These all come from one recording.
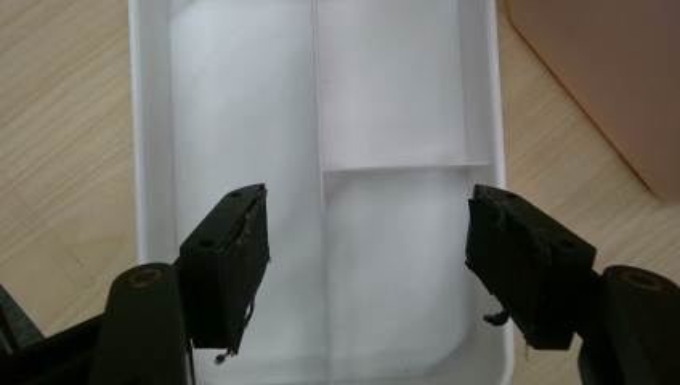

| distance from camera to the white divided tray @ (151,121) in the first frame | 17.0 cm |
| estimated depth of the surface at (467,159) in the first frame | 17.7 cm |
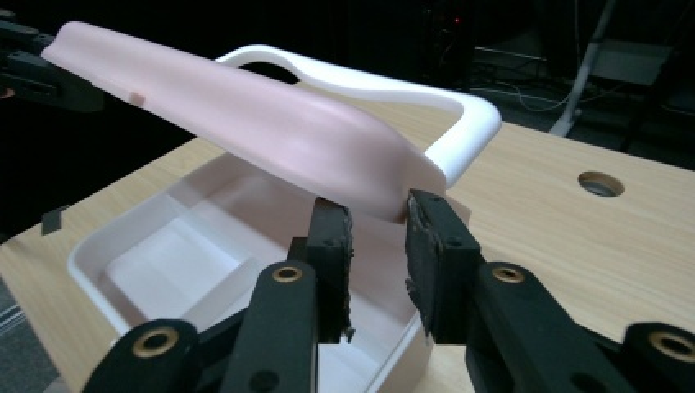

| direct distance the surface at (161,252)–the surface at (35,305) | 21.5 cm |
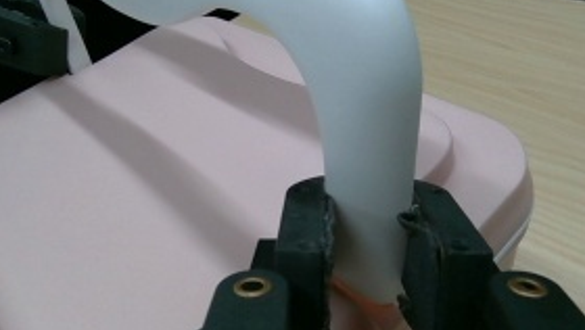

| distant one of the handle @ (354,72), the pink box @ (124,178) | The pink box |
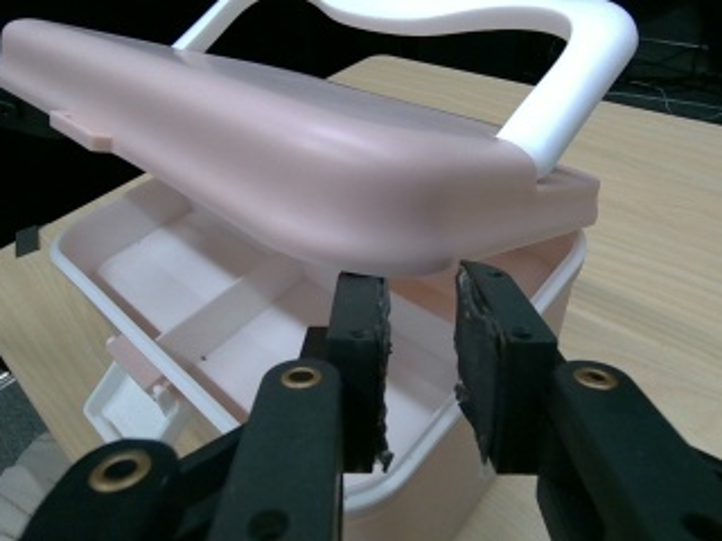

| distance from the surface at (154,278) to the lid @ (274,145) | 18.2 cm |
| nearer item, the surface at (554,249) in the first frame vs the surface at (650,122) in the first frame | The surface at (554,249) in the first frame |
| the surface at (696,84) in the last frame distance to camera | 180.6 cm |
